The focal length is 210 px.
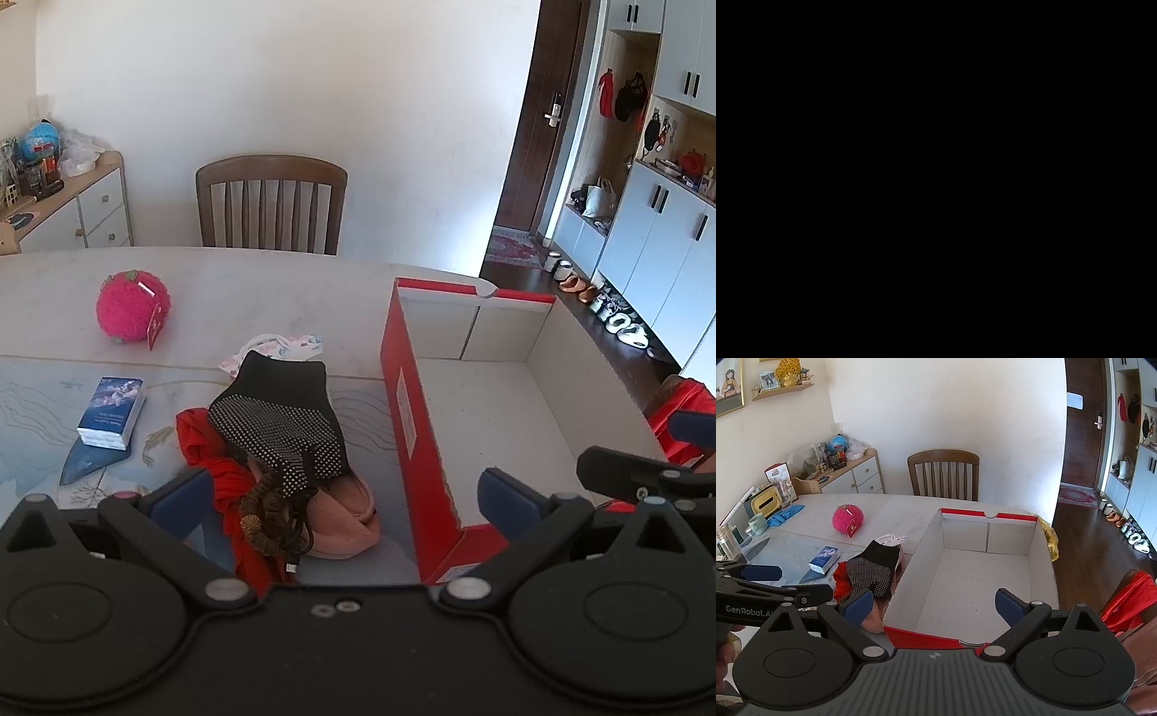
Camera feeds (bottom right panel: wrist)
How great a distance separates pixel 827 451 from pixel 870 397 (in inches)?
19.57

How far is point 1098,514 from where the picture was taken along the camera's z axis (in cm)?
182.3

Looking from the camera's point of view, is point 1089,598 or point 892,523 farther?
point 1089,598

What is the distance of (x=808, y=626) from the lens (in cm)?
7.3

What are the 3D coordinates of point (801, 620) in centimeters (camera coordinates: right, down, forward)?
(-5.3, 3.2, 6.6)

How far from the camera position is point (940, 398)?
1010 millimetres

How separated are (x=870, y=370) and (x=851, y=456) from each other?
643 mm

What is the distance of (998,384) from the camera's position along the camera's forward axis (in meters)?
0.864

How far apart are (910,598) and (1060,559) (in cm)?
147.6

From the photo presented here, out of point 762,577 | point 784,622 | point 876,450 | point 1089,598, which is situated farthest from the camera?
point 876,450

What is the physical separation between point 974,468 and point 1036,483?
43.0cm

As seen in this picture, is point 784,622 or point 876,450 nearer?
point 784,622

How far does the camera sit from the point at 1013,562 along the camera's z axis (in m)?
0.418

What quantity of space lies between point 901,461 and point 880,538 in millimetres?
1046

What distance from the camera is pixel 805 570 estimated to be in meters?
0.469

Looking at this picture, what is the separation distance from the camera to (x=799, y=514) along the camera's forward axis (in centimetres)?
75.5

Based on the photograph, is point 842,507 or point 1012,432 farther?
point 1012,432

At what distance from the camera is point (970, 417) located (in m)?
1.043

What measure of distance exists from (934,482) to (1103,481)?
8.114ft

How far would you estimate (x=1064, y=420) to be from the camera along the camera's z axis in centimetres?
85.5

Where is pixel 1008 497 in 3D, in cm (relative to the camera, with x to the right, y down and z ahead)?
(49.4, -29.2, 128.9)

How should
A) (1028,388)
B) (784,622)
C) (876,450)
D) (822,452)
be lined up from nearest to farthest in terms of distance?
(784,622) < (1028,388) < (822,452) < (876,450)

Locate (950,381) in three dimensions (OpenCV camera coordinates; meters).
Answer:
(0.095, -0.924, 0.928)
